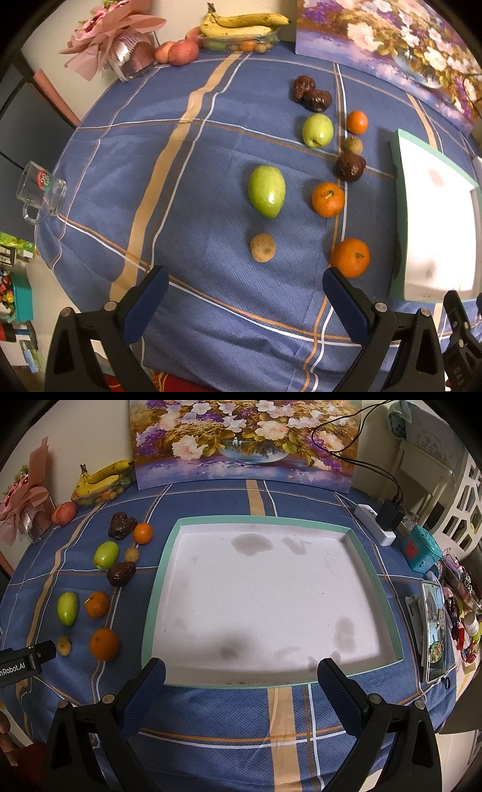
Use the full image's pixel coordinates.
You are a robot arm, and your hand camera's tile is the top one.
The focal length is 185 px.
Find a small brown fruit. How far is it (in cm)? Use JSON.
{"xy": [262, 247], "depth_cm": 16.6}
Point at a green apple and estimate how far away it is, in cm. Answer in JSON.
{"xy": [317, 130], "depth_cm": 18.5}
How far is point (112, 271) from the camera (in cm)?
18.7
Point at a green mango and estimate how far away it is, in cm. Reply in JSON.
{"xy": [266, 191], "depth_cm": 16.6}
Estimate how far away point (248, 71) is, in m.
0.28
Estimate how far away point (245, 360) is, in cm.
13.9
